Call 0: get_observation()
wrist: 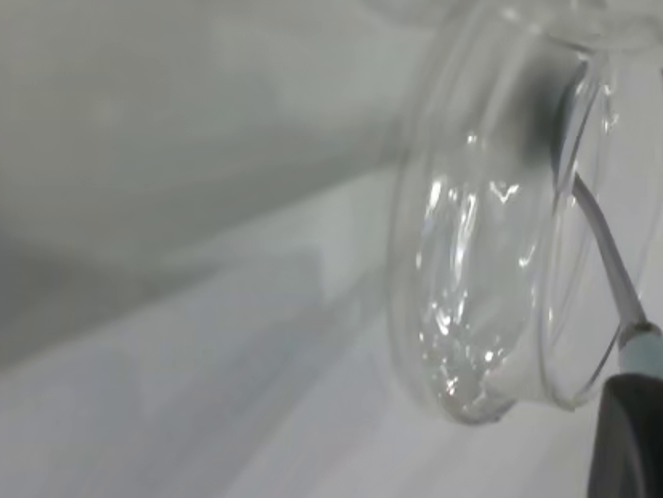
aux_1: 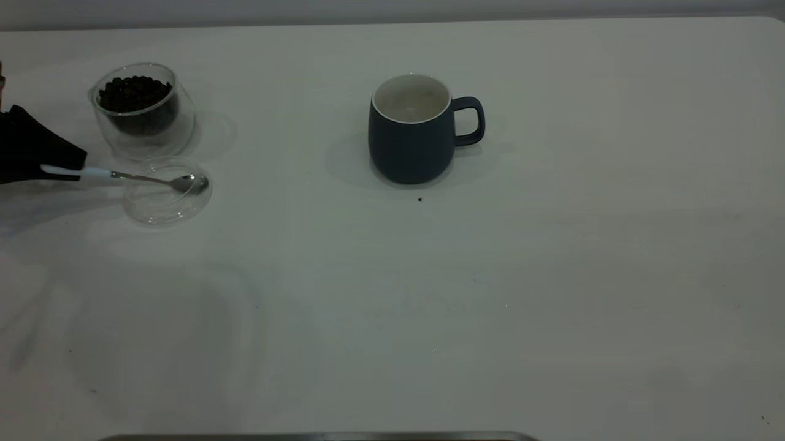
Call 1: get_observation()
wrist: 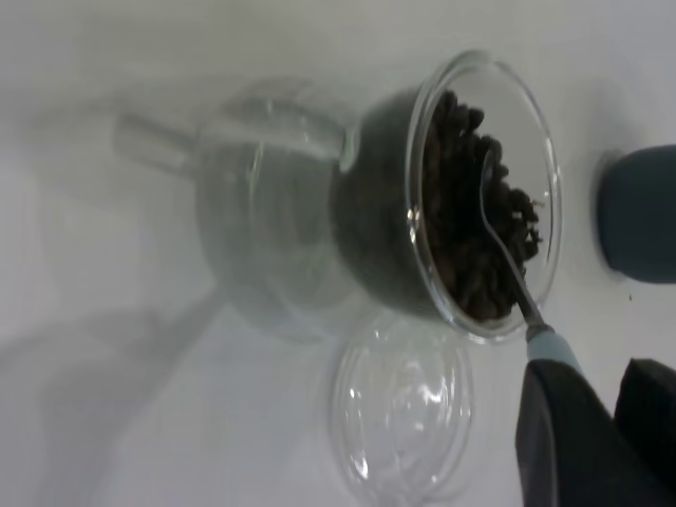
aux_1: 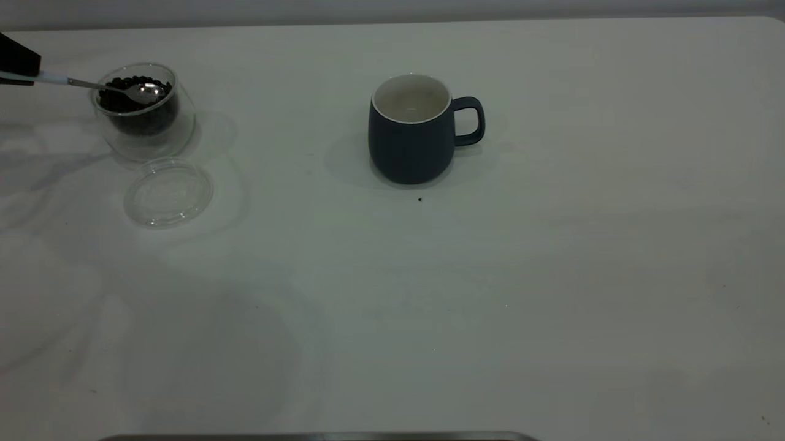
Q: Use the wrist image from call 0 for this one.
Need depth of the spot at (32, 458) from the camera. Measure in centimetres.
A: It's roughly 11.2 cm from the lens.
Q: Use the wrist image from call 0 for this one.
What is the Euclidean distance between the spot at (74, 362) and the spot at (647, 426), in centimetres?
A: The distance is about 6.5 cm.
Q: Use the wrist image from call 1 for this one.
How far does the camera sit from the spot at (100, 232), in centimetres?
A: Approximately 19.6 cm.
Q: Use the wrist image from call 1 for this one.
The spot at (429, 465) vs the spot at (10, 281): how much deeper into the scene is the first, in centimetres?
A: Approximately 12.5 cm.
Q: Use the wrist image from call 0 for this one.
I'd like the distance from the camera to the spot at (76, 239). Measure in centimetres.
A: I'd estimate 11.1 cm.
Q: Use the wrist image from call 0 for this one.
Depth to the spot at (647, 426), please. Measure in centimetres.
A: 11.0 cm from the camera.
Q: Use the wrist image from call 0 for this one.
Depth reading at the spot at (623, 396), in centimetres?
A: It's about 11.8 cm away.
